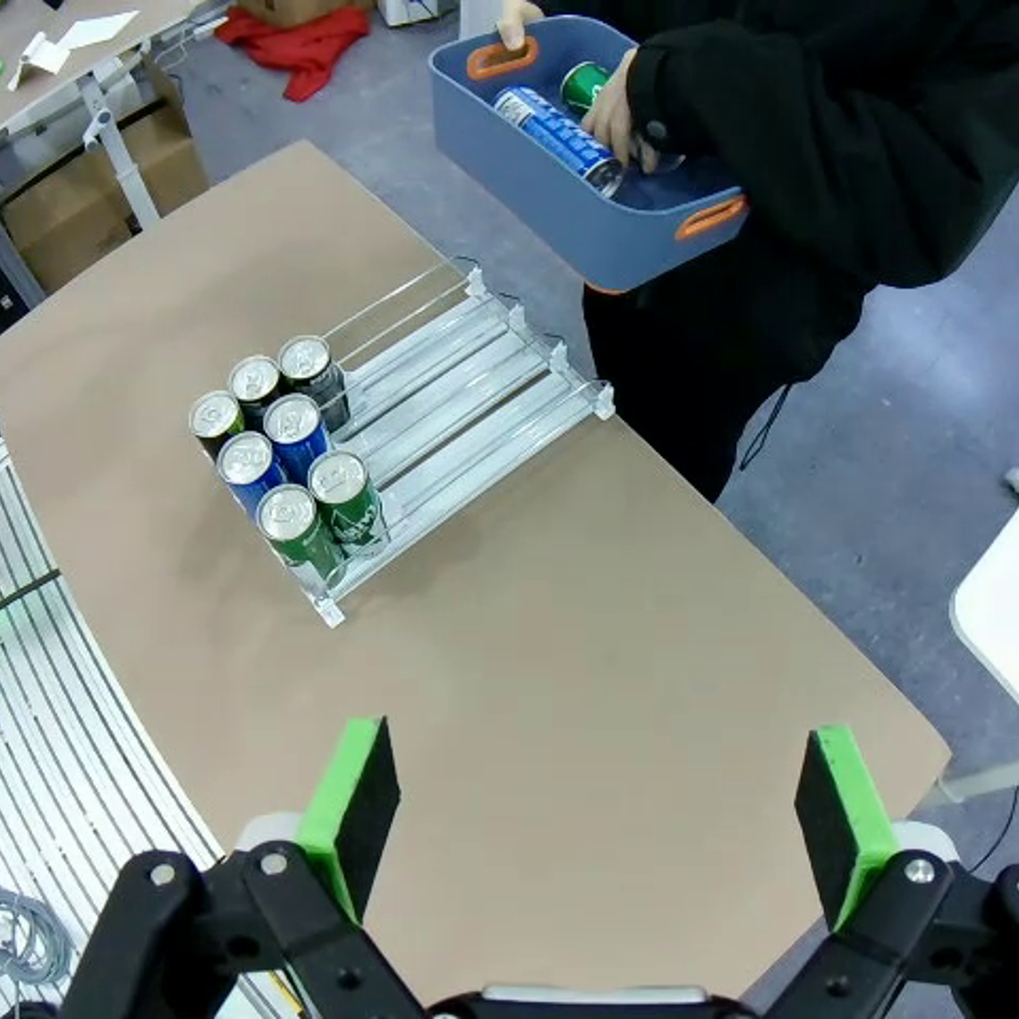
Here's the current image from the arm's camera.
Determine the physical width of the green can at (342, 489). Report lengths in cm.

approximately 5 cm

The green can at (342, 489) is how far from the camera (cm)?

approximately 62 cm

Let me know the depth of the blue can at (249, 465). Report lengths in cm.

approximately 62 cm

